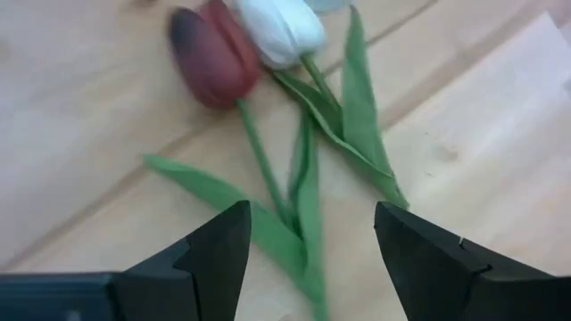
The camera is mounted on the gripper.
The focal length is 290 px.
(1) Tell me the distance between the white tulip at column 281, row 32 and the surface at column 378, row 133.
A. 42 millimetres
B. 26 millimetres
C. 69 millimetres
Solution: C
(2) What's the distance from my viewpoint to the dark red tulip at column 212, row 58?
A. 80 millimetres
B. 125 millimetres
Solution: B
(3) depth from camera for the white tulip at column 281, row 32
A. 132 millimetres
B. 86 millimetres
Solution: A
